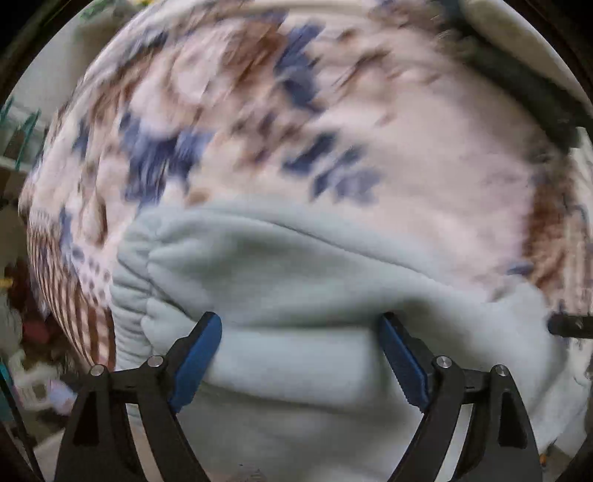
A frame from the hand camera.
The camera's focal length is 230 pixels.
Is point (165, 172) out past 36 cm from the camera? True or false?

False

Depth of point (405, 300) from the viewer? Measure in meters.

0.098 m

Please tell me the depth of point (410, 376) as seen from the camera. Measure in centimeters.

7.1 cm

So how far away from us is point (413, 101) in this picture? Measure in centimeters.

14.2 cm

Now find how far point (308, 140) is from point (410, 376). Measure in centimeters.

15.3 cm

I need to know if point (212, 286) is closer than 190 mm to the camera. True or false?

True

